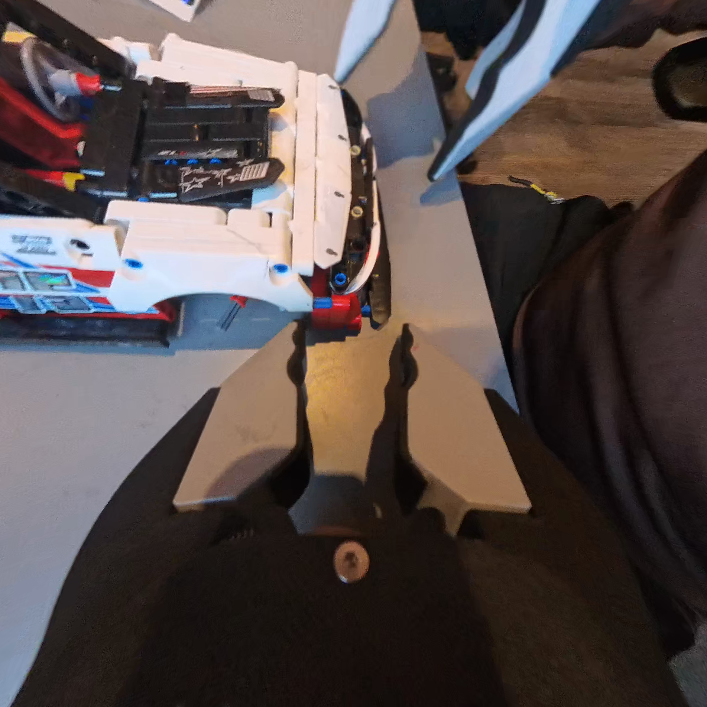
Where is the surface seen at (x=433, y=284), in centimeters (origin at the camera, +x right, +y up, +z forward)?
(4.6, 4.0, 17.2)

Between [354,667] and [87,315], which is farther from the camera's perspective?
[87,315]

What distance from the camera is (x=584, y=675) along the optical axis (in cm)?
3.9

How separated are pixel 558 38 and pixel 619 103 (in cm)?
186.0

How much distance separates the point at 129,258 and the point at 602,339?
26.5 centimetres

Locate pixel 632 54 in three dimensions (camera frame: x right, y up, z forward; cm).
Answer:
(131.5, 141.2, 140.4)

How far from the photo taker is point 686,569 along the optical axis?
182 millimetres

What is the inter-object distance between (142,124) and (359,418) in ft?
0.493

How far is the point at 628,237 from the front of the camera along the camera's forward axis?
0.208 meters

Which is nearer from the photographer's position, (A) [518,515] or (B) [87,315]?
(A) [518,515]

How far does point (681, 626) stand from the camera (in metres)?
0.217

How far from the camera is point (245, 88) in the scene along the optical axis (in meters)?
0.118

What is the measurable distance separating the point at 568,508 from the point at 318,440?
102mm

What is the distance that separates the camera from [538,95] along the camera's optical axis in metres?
1.245

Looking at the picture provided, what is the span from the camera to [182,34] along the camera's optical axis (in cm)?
19.1

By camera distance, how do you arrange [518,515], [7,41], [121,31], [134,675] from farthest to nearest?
1. [121,31]
2. [7,41]
3. [518,515]
4. [134,675]

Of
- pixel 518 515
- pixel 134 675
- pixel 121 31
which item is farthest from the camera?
pixel 121 31

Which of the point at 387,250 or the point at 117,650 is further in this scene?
the point at 387,250

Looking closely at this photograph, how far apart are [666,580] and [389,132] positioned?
1.147ft

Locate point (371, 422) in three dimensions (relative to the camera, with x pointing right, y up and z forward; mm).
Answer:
(9, -34, 148)

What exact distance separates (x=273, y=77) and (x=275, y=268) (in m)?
0.089

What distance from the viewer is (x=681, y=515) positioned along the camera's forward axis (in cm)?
16.9

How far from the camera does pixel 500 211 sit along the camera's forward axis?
29.6 cm
